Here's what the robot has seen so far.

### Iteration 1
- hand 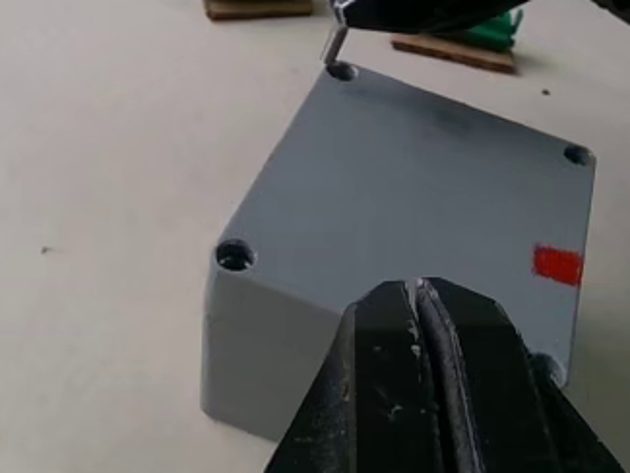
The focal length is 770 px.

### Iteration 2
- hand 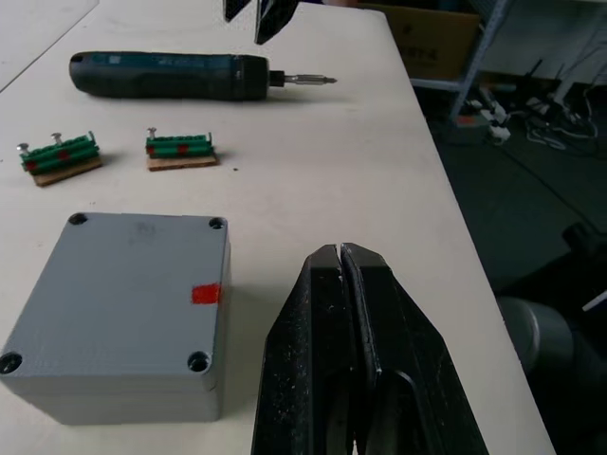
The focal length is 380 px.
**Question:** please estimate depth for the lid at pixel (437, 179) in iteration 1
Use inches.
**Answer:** about 6.7 in

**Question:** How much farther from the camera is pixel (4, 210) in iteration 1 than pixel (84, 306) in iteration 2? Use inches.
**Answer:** 3.1 in

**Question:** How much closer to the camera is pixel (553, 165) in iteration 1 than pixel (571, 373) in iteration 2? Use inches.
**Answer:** 6.1 in

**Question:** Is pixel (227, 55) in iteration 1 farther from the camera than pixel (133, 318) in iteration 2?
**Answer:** yes

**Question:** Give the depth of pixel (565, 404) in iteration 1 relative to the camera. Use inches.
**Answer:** about 2.8 in

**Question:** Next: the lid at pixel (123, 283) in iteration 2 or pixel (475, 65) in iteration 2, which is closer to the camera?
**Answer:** the lid at pixel (123, 283) in iteration 2

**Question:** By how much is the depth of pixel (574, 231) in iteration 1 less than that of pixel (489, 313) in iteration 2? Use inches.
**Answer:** 2.1 in

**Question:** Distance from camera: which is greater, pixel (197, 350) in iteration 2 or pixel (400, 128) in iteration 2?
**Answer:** pixel (400, 128) in iteration 2

